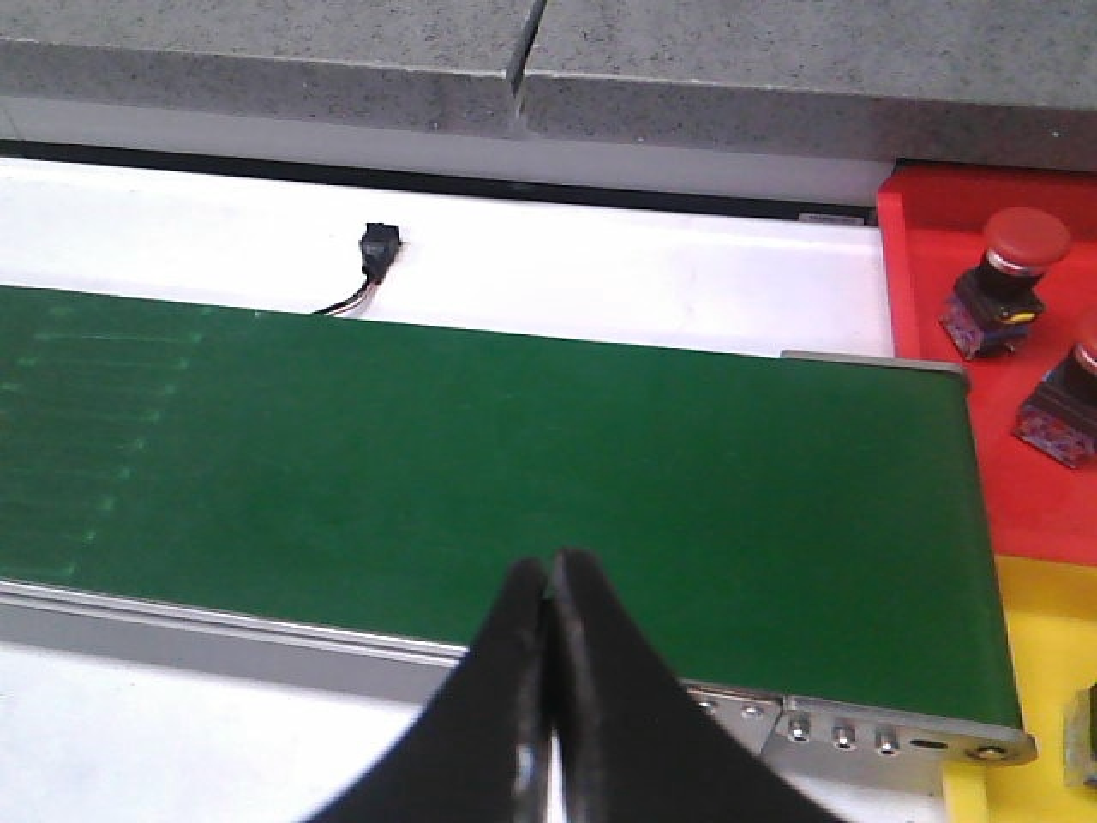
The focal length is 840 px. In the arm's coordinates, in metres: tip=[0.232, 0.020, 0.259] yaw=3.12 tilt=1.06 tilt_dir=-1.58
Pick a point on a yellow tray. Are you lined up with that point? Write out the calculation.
Yellow tray: at (1049, 599)
Where the gripper would land if lowered straight down: below the image
Offset right in the image ≈ 0.198 m
Offset up in the image ≈ 0.112 m
Image right, in the arm's axes = (cos(yaw), sin(yaw)) = (cos(3.12), sin(3.12)) = (-1.000, 0.022)
Image up, in the arm's axes = (-sin(yaw), cos(yaw)) = (-0.022, -1.000)
Move = offset right · image right + offset up · image up = 0.198 · (-1.000, 0.022) + 0.112 · (-0.022, -1.000) = (-0.200, -0.108) m
Target = tip + move = (0.232, 0.020) + (-0.200, -0.108) = (0.032, -0.088) m
Distance to move = √((-0.200)² + (-0.108)²) = 0.227 m
Lined up (within 0.02 m)? 0.227 ≥ 0.02, so no
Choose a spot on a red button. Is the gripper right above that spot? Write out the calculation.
Red button: at (1025, 235)
Where the gripper would land if lowered straight down: below the image
Offset right in the image ≈ 0.215 m
Offset up in the image ≈ 0.260 m
Image right, in the arm's axes = (cos(yaw), sin(yaw)) = (cos(3.12), sin(3.12)) = (-1.000, 0.022)
Image up, in the arm's axes = (-sin(yaw), cos(yaw)) = (-0.022, -1.000)
Move = offset right · image right + offset up · image up = 0.215 · (-1.000, 0.022) + 0.260 · (-0.022, -1.000) = (-0.221, -0.255) m
Target = tip + move = (0.232, 0.020) + (-0.221, -0.255) = (0.011, -0.235) m
Distance to move = √((-0.221)² + (-0.255)²) = 0.337 m
Lined up (within 0.02 m)? 0.337 ≥ 0.02, so no
